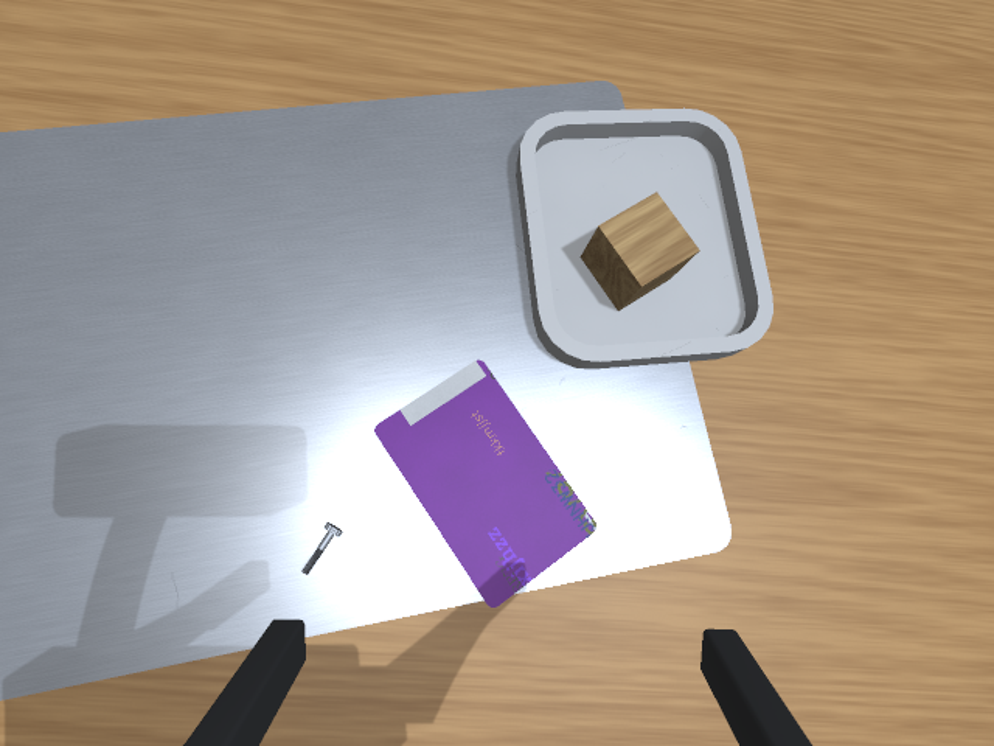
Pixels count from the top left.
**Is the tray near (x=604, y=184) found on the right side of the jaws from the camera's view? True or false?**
true

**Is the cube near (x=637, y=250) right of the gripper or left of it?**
right

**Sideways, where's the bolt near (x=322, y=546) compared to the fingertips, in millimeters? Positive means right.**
-69

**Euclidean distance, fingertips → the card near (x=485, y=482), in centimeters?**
10.5

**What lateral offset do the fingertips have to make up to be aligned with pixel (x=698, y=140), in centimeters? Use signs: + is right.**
9.3

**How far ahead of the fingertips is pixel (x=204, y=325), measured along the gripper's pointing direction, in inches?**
4.5

